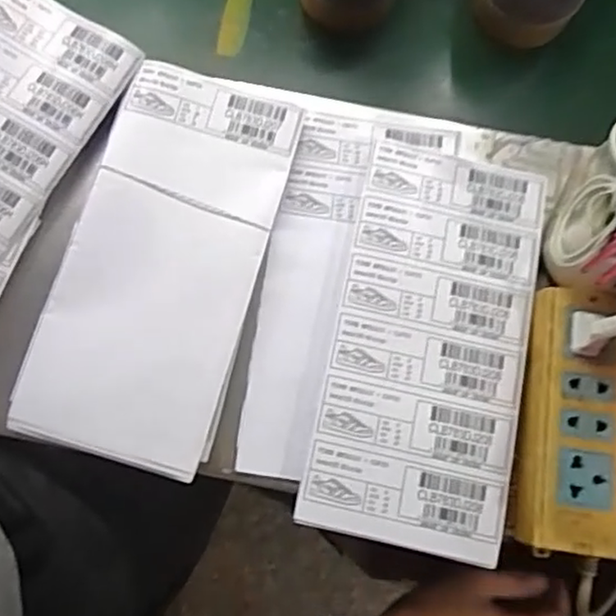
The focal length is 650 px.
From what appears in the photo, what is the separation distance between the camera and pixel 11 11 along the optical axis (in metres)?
0.419

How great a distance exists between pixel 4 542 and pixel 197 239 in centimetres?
20.9

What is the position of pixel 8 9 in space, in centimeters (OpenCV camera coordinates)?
(-20.1, -20.0, 41.9)

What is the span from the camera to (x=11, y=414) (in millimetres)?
373

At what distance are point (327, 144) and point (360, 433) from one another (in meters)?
0.195

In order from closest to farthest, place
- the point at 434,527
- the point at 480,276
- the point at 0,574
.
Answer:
the point at 0,574
the point at 434,527
the point at 480,276

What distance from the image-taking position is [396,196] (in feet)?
1.394

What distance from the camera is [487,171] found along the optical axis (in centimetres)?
43.9

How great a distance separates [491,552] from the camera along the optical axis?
0.380 metres

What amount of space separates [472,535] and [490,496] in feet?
0.082

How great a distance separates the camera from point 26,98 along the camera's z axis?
0.411 meters

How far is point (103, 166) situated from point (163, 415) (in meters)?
0.165

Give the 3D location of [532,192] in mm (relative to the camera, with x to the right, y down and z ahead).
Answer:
(146, -76, 439)

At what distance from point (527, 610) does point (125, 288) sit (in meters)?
0.355

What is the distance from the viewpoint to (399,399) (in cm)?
39.6

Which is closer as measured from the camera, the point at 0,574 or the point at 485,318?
the point at 0,574

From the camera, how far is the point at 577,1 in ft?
1.539

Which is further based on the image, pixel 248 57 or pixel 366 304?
pixel 248 57

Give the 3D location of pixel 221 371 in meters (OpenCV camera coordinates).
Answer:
(-0.055, 0.040, 0.394)

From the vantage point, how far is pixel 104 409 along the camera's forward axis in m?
0.380

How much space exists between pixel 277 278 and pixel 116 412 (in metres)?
0.132

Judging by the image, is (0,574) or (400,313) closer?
(0,574)

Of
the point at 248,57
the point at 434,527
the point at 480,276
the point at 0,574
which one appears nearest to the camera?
the point at 0,574
